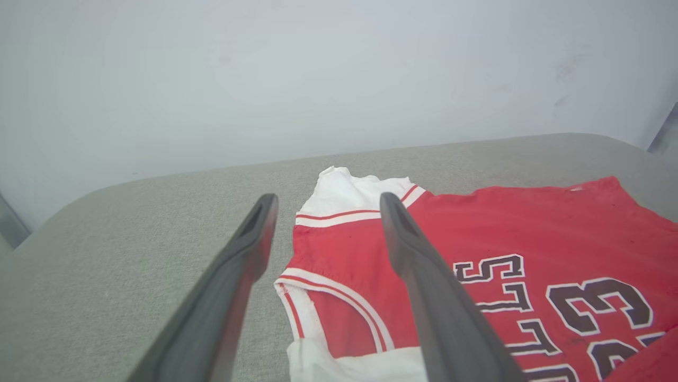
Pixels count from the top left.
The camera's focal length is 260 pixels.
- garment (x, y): [503, 244]
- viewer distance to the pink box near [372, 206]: pink box not found
